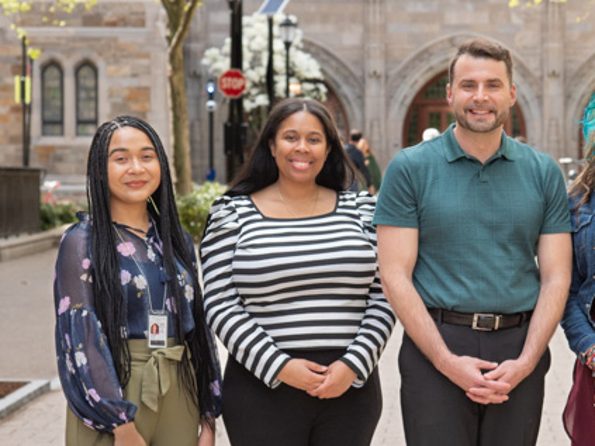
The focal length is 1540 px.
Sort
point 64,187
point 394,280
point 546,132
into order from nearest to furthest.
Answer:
point 394,280, point 64,187, point 546,132

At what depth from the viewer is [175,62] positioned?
27822mm

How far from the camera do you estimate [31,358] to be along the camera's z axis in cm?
1383

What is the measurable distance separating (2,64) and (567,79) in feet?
63.4

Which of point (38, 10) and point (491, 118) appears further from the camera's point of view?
point (38, 10)

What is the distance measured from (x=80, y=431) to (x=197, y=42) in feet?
177

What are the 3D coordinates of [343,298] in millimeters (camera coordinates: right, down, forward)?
(140, 228, 4656)

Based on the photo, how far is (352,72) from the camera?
55012 millimetres

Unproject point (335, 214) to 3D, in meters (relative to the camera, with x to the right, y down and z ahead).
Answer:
(0.12, -0.03, 4.76)

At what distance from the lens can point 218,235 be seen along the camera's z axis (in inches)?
186

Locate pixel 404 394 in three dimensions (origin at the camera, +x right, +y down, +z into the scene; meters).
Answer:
(0.33, 0.52, 4.70)

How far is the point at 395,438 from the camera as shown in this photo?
9823mm

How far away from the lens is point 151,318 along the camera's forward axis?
4.64m

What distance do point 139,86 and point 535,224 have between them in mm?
42912

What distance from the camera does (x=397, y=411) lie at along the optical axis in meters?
10.8

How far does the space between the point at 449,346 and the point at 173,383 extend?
824mm

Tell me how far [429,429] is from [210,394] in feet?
2.22

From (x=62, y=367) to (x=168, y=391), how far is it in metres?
0.31

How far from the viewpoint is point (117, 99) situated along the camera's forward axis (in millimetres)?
47099

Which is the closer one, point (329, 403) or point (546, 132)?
point (329, 403)

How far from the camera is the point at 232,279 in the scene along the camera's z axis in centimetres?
468

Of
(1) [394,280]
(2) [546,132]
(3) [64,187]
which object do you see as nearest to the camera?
(1) [394,280]

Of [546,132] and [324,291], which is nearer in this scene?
[324,291]
